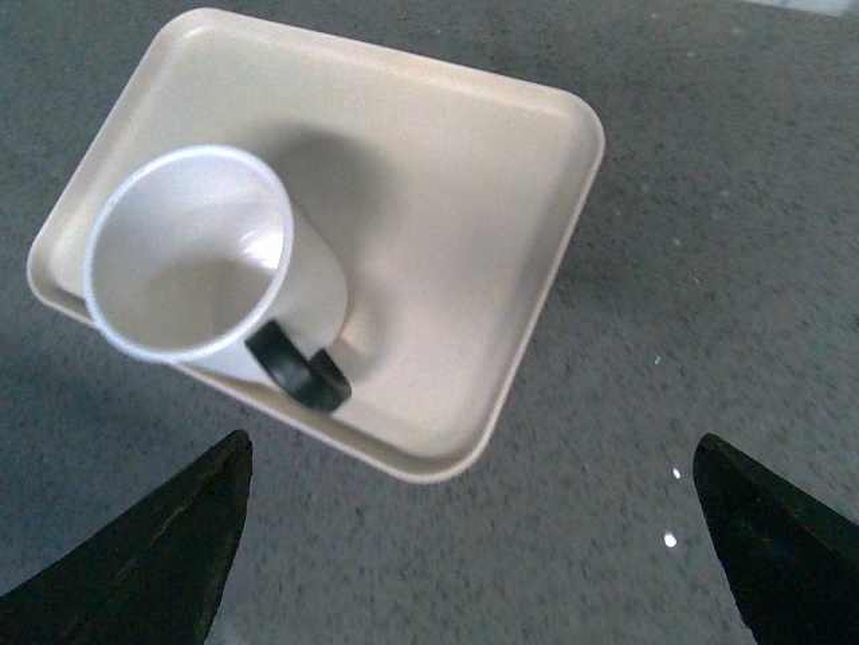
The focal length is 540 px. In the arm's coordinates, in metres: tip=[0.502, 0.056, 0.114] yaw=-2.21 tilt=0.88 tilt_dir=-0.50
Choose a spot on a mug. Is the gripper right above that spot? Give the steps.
Mug: at (210, 276)
Spot straight below the gripper: (501, 491)
Error right in the image ≈ -0.136 m
Error up in the image ≈ 0.098 m
Image right, in the arm's axes = (cos(yaw), sin(yaw)) = (cos(-2.21), sin(-2.21)) = (-0.597, -0.803)
Image up, in the arm's axes = (-sin(yaw), cos(yaw)) = (0.803, -0.597)
Move = error right × image right + error up × image up = -0.136 × (-0.597, -0.803) + 0.098 × (0.803, -0.597) = (0.160, 0.051) m
Goal = tip + move = (0.502, 0.056) + (0.160, 0.051) = (0.662, 0.107) m
Distance to move = √(0.160² + 0.051²) = 0.168 m
Lined up (within 0.02 m)? 0.168 ≥ 0.02, so no
